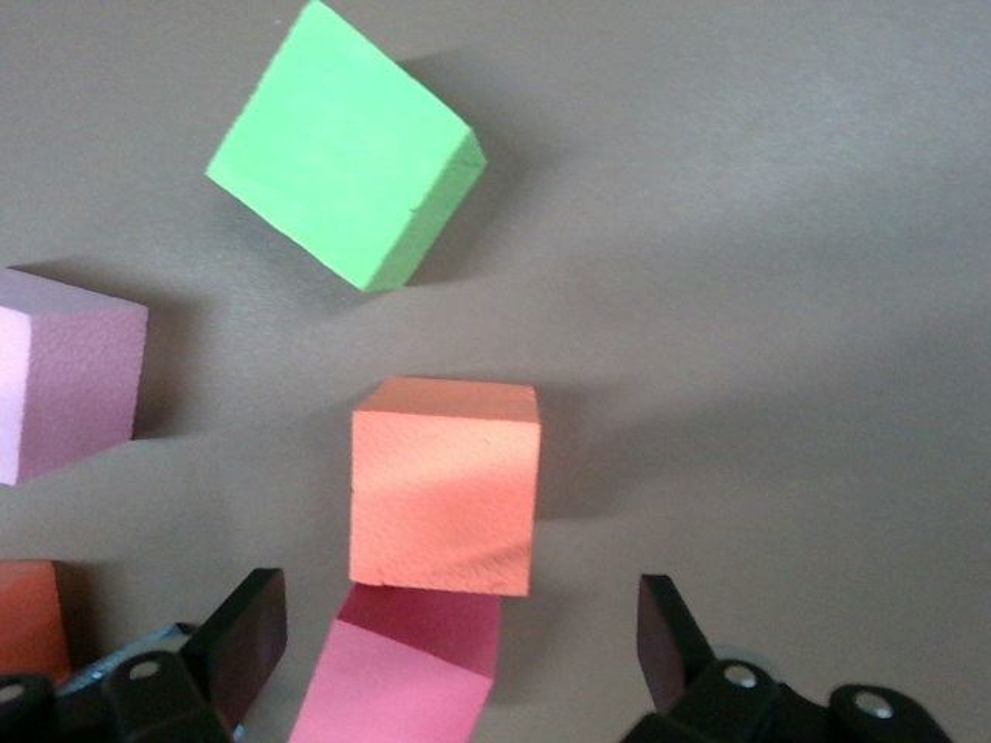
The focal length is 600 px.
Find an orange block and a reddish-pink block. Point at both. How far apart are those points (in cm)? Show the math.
Orange block: at (445, 485), depth ≈ 19.3 cm
Reddish-pink block: at (406, 674), depth ≈ 20.8 cm
Difference across the image ≈ 7.0 cm
Depth difference = 20.8 - 19.3 = 1.5 cm
Distance = sqrt(difference across the image^2 + depth difference^2) = sqrt(7.0^2 + 1.5^2) = 7.2 cm
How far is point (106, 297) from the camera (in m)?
0.242
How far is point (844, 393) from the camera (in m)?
0.243
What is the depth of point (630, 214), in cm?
23.5
